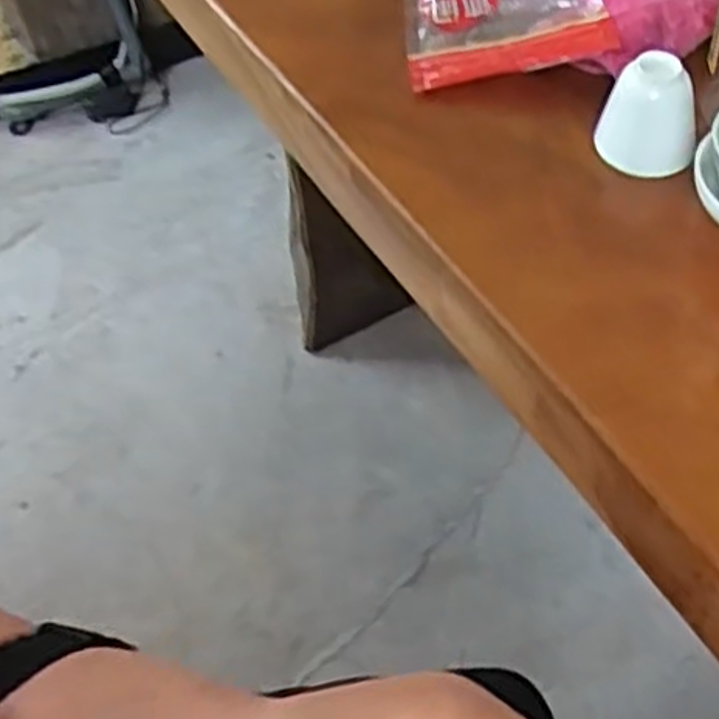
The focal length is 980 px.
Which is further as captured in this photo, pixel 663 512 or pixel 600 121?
pixel 600 121

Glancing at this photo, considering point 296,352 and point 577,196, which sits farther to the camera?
point 296,352

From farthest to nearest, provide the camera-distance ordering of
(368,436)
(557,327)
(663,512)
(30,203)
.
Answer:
(30,203), (368,436), (557,327), (663,512)

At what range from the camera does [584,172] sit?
0.49 m

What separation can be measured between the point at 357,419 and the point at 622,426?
0.85m

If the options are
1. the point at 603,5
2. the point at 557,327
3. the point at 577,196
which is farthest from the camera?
the point at 603,5

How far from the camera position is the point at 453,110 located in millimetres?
522

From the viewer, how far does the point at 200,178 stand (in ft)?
5.01

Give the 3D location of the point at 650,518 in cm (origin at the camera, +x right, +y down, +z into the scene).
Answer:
(11.5, 6.3, 38.6)

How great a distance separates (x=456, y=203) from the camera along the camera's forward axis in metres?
0.49

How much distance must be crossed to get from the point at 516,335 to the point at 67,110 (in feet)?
4.45

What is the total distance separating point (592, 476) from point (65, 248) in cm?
120.2

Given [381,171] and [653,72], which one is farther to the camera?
[381,171]

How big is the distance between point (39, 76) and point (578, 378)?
4.641ft

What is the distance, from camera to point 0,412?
134.0 centimetres

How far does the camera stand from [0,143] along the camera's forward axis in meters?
1.64

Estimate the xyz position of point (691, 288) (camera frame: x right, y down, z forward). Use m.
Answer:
(0.157, -0.032, 0.448)

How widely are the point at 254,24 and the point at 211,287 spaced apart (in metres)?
0.80

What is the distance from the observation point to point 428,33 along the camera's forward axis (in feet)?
1.87

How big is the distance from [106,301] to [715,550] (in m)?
1.14

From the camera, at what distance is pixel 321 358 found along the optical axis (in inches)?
51.73

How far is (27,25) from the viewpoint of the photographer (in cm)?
168.3

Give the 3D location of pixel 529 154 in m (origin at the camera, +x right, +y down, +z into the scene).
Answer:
(0.088, -0.107, 0.499)
